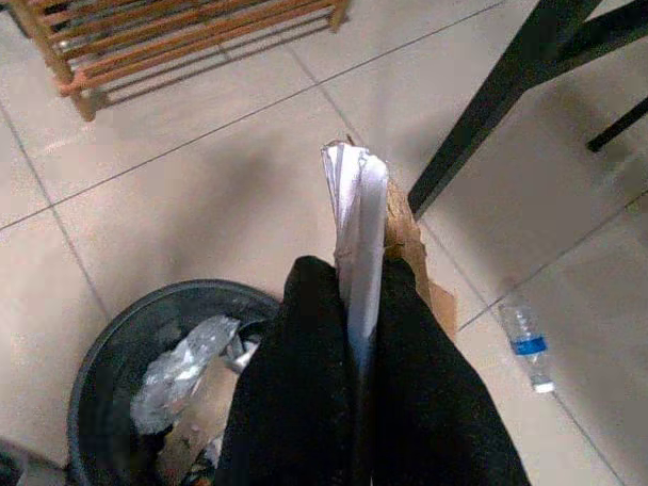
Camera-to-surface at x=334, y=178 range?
I'd say 94 millimetres.
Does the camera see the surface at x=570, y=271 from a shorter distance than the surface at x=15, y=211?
Nope.
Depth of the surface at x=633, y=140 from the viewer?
It's roughly 905 millimetres from the lens.
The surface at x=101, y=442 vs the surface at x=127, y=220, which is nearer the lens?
The surface at x=101, y=442.
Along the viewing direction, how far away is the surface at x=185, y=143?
Its depth is about 766 millimetres.
